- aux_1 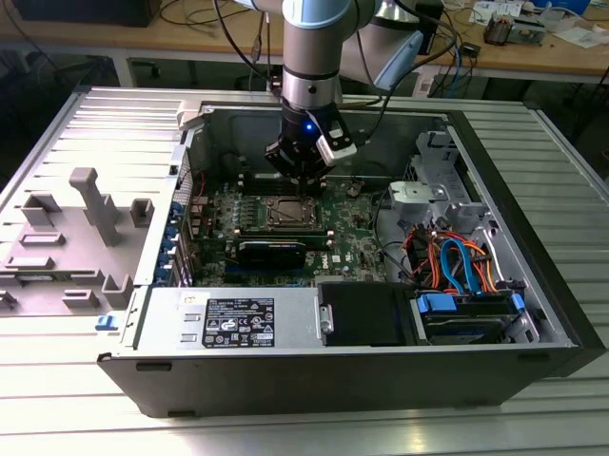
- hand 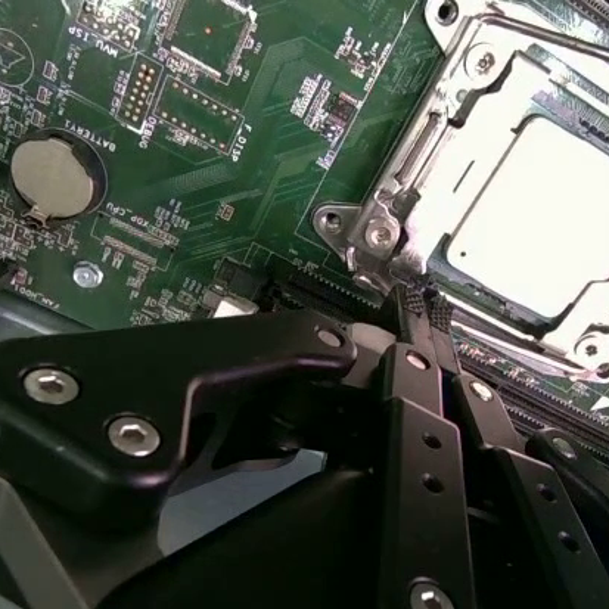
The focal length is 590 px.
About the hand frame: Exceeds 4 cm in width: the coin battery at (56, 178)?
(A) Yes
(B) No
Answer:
(B) No
